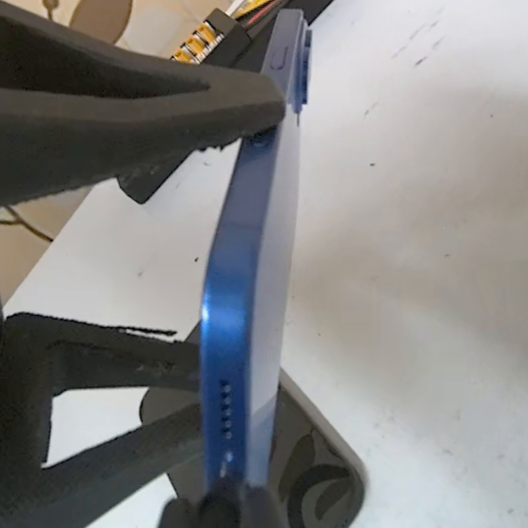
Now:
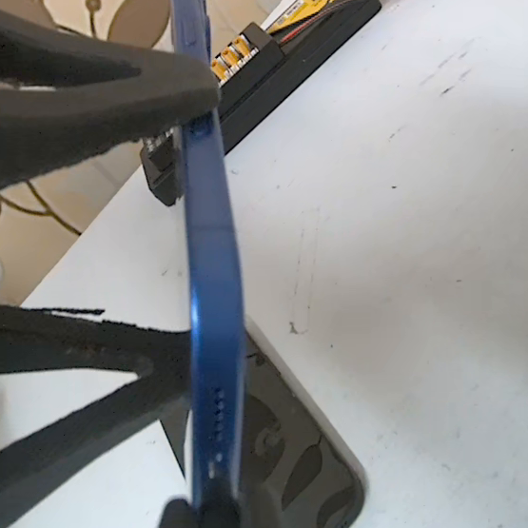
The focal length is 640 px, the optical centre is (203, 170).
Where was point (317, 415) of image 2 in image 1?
[308, 408]
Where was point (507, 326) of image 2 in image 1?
[501, 298]
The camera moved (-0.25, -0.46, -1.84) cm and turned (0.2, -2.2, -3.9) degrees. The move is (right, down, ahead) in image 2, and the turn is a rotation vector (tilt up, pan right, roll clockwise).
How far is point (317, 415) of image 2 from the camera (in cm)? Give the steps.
Match in image 1: (308, 408)
Lens distortion: small, but non-square pixels can throw off triangulation
Depth ~ 31.6 cm
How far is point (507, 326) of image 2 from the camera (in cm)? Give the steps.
Match in image 1: (501, 298)
Lens distortion: small, but non-square pixels can throw off triangulation
Depth ~ 27.8 cm
